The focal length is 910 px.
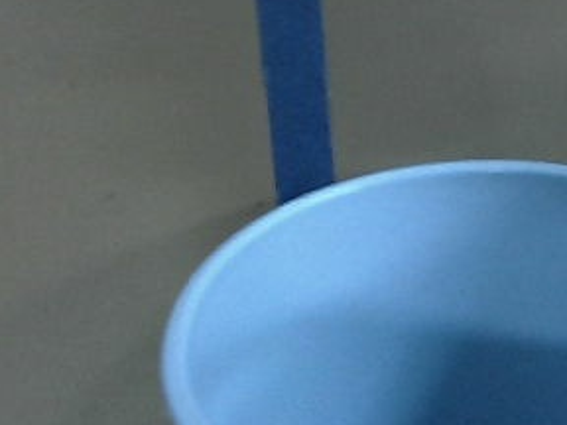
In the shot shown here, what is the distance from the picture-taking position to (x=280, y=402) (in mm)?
145

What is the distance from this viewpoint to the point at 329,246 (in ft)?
0.48

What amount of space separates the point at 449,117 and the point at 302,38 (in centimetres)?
2.9

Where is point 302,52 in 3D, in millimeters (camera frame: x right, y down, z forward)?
(3, -26, 148)

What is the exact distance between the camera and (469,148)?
15.5 cm

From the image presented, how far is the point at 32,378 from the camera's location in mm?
167

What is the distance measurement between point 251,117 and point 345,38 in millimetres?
20

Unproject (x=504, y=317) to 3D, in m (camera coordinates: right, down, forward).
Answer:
(0.035, 0.017, 0.145)

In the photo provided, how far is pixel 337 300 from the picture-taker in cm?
14.6

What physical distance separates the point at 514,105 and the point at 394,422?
0.185ft

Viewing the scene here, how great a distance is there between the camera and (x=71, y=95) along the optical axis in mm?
149

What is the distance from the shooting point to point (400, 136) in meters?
0.15

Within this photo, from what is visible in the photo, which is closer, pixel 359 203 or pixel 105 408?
pixel 359 203

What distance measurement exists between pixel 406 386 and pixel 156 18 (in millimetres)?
71

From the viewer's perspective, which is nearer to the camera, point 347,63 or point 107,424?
point 347,63

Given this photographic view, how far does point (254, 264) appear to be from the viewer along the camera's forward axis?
0.480ft

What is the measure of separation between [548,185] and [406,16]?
3.6cm

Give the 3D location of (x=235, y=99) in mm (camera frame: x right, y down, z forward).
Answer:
(-8, -19, 150)

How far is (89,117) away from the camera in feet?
0.49

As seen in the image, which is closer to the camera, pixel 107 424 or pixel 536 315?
pixel 536 315
